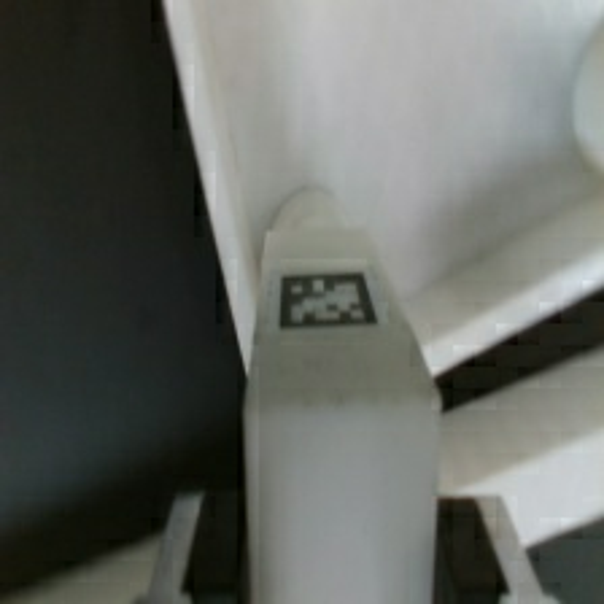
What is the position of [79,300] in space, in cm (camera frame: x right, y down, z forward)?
(-8.3, 0.1, 15.6)

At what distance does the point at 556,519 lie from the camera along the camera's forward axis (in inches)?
5.86

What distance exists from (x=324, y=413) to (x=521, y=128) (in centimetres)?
12.4

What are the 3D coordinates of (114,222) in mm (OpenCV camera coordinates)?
(-68, -15, 152)

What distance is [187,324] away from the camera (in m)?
0.160

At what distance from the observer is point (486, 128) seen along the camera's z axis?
0.496ft

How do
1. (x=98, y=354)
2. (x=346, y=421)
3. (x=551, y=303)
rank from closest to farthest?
(x=346, y=421) < (x=551, y=303) < (x=98, y=354)

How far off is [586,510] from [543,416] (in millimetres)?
22

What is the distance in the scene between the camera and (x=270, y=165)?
0.488ft

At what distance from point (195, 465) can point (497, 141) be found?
13.3 centimetres

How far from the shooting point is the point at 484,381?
0.170 m

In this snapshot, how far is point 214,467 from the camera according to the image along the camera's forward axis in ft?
0.564

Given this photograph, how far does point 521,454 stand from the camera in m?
0.147

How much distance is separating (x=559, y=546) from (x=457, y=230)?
0.326 ft

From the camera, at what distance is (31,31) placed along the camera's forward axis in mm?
139

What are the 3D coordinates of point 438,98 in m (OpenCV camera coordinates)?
(0.046, -0.039, 0.148)

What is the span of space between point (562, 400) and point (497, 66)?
0.073 meters

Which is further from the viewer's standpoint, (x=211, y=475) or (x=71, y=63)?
(x=211, y=475)

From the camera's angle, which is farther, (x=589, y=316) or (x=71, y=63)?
(x=589, y=316)

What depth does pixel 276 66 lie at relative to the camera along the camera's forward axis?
0.469ft

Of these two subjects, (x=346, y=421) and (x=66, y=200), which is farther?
(x=66, y=200)

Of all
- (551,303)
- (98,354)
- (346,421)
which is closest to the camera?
(346,421)

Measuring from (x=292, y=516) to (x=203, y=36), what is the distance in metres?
0.104
